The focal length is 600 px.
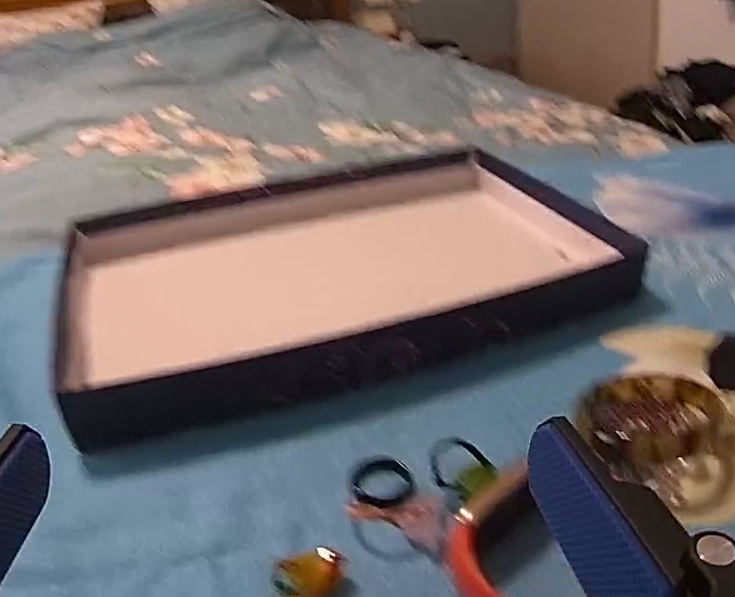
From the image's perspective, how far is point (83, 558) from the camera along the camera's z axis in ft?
0.57

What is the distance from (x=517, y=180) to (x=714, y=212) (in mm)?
161

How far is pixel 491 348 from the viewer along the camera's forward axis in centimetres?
27.8

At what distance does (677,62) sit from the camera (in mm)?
1751

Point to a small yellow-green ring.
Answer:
[308,580]

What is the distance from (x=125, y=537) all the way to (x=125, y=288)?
18.4 centimetres

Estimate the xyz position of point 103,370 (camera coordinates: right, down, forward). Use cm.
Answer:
(-12.5, 3.6, 26.6)

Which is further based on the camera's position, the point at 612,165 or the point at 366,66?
the point at 366,66

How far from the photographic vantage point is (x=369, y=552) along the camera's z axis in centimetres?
18.5

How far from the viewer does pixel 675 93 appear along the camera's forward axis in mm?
1542

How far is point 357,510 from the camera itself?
200mm

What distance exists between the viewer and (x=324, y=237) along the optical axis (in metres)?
0.38

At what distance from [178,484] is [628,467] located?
0.17m

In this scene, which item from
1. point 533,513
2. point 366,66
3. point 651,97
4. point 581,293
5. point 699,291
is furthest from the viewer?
point 651,97

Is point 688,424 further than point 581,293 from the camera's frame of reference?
No

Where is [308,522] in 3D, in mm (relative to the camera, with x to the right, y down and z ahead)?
(-19, 78, 196)

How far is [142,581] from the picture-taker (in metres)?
0.17

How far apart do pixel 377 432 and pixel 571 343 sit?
11.1cm
